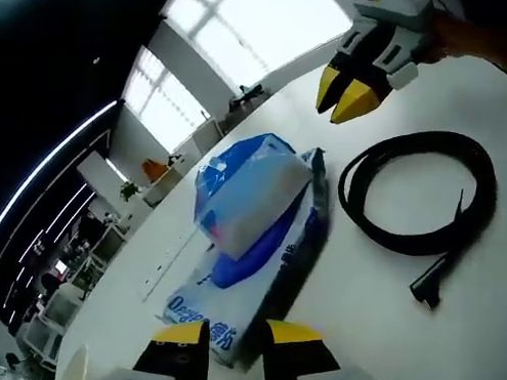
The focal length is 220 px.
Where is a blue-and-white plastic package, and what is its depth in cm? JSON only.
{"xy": [248, 185], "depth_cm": 16.7}
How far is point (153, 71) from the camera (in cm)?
287.3
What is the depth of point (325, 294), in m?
0.124
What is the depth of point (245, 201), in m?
0.168
